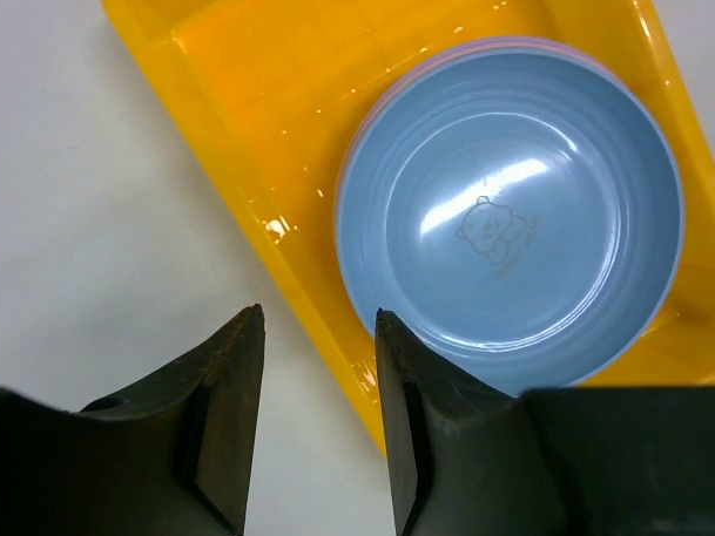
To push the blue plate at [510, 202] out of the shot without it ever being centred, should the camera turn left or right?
left
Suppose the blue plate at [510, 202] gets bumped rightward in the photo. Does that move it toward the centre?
no
